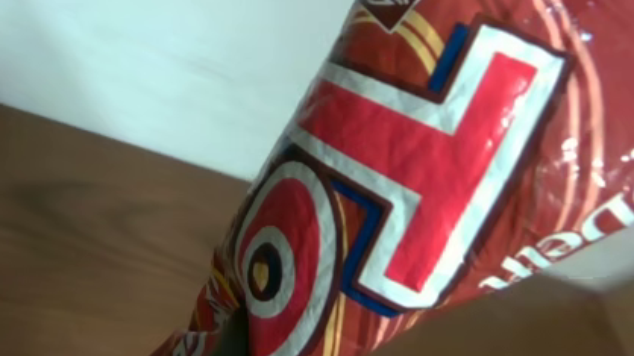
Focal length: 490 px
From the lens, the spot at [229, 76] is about 50.0 centimetres away.
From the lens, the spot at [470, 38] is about 7.0 centimetres away.
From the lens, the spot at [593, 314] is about 103.8 centimetres away.
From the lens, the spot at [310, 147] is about 7.8 centimetres away.
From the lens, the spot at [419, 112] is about 7.1 centimetres away.
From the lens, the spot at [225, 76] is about 49.9 centimetres away.
